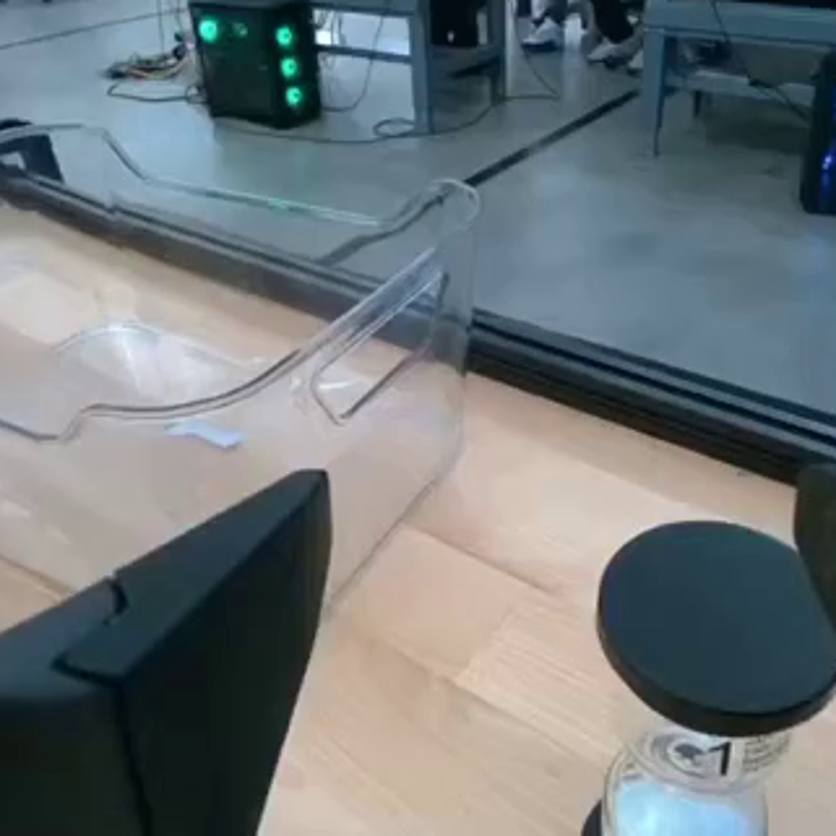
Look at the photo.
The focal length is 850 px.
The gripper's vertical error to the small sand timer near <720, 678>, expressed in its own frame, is 45mm down.
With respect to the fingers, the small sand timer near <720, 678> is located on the right.
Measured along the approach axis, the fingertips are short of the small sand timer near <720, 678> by 21mm.
